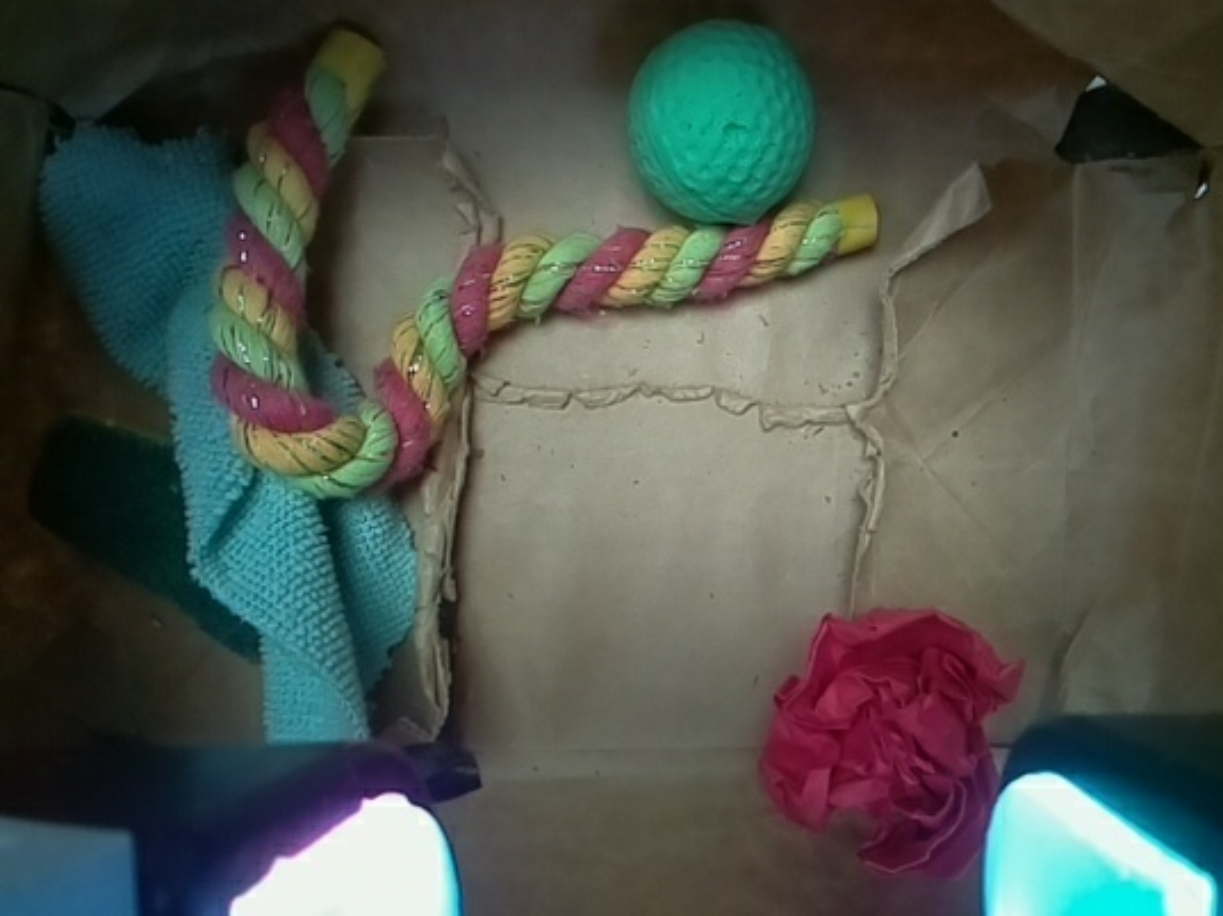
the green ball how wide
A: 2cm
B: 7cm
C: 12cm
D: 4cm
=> D
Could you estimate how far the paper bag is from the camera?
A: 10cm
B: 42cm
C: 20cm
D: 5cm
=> C
